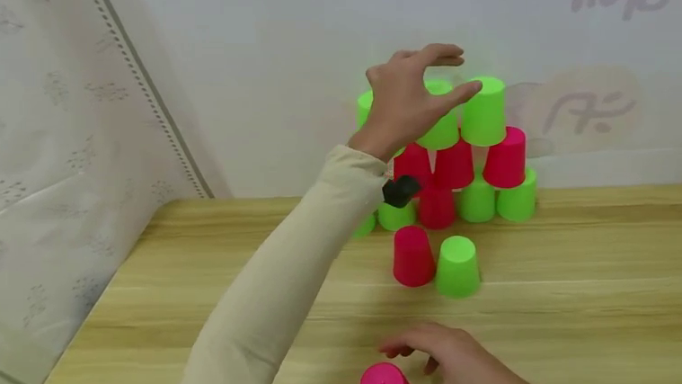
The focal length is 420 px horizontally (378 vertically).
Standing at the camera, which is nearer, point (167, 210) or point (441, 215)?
point (441, 215)

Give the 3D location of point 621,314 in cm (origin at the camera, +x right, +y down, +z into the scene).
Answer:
(35.5, 17.5, 50.6)

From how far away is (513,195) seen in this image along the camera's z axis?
59.5 centimetres

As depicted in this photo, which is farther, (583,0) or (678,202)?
(678,202)

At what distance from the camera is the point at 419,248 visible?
556mm

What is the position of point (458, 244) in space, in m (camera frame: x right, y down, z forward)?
(0.148, 0.073, 0.523)

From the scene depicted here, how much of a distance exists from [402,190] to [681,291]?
43.1cm

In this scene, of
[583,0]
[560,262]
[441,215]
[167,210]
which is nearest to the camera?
[583,0]

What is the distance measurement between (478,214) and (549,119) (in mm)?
191

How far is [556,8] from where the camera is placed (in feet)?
1.46

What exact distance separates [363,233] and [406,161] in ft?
0.51

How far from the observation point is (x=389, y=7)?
45.5 cm

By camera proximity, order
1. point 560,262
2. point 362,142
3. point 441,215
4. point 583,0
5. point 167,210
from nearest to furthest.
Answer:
point 362,142
point 583,0
point 560,262
point 441,215
point 167,210

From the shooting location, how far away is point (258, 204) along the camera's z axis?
733 millimetres

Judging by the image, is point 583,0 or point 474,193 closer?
point 583,0

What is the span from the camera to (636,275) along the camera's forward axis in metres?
0.54

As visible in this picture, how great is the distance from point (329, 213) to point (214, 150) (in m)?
0.38

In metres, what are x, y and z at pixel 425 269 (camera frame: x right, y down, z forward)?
(0.115, 0.116, 0.572)

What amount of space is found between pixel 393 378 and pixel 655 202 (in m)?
0.50

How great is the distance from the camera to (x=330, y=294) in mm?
583

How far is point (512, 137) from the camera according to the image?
53.1 cm

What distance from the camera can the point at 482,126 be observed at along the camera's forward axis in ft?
1.70

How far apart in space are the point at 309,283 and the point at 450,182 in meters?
0.33
